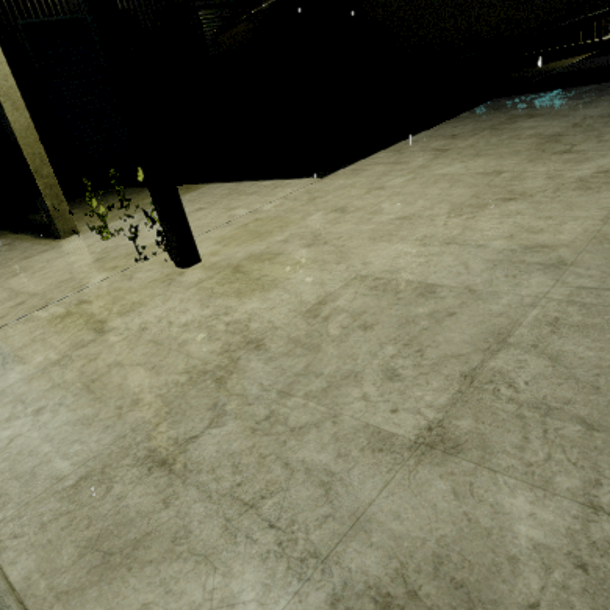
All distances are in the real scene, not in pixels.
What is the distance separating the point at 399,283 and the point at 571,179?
227 centimetres

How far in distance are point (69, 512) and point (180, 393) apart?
77cm

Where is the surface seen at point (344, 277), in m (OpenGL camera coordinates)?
(0.28, 0.19, -3.51)

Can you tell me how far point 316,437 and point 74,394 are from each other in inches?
62.0

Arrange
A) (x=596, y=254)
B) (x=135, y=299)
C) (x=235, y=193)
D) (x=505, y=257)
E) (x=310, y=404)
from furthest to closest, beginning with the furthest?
(x=235, y=193)
(x=135, y=299)
(x=505, y=257)
(x=596, y=254)
(x=310, y=404)

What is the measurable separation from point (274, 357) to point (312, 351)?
0.69ft

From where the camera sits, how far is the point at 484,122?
7798mm

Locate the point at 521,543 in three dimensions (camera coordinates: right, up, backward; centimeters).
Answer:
(63, -69, -146)

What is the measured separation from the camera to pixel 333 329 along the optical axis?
2869 mm

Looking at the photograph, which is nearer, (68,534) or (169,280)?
(68,534)

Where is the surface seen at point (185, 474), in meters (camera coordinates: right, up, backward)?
(-0.49, -0.69, -2.05)

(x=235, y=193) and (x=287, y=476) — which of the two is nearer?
(x=287, y=476)

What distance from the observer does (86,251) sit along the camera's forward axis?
5.95 m

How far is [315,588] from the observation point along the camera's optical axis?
1.48m

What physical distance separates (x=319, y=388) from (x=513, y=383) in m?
0.85

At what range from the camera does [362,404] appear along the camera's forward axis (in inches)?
86.6

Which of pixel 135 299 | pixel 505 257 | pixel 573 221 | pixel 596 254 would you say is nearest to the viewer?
pixel 596 254

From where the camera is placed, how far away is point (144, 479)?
2.08 metres

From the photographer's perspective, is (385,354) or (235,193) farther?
(235,193)

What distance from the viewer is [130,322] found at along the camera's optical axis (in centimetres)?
364

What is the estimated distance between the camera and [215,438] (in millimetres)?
2215

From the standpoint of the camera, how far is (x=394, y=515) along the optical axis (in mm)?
1644

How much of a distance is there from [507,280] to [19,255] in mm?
6145
